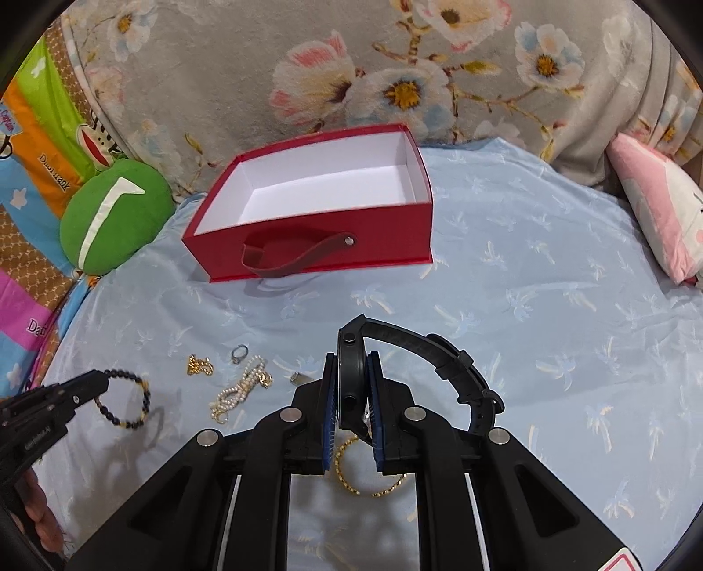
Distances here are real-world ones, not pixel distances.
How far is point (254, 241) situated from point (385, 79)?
0.38 m

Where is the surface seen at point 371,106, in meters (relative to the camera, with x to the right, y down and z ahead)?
(0.036, -0.368, 0.439)

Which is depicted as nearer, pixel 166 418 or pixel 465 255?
pixel 166 418

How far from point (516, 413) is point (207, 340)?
1.127ft

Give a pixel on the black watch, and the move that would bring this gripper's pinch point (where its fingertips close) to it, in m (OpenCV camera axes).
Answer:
(352, 374), offset (-0.002, -0.008, -0.032)

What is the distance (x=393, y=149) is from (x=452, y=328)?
34.8 cm

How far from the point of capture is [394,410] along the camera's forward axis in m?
0.08

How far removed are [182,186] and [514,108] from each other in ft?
2.70

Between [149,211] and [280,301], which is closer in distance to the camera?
[280,301]

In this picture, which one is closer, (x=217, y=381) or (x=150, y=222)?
(x=217, y=381)

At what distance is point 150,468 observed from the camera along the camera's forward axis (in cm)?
18.5

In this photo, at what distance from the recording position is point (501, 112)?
1.304 feet

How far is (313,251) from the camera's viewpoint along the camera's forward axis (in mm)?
303

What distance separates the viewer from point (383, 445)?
6.6 cm

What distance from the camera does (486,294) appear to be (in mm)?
287

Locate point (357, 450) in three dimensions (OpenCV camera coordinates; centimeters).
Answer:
(0.3, 12.6, 19.6)

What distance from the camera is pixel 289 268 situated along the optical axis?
30.4cm

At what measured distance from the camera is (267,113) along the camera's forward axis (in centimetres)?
44.8
